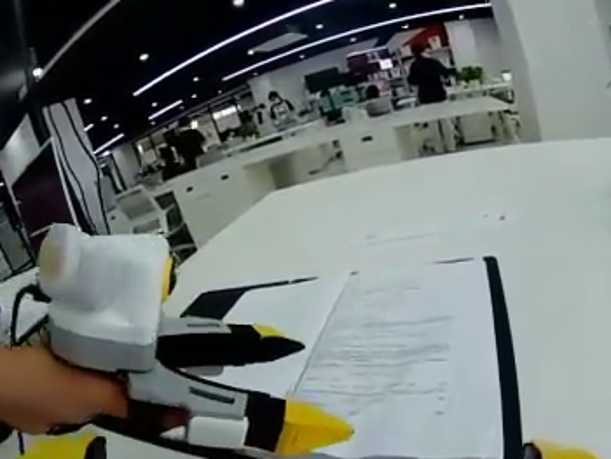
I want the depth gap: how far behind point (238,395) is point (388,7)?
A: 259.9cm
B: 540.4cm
B: 540.4cm

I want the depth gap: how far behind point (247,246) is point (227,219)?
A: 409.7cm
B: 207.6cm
B: 207.6cm

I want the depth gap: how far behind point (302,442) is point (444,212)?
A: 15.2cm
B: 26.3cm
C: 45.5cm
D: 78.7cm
C: 45.5cm

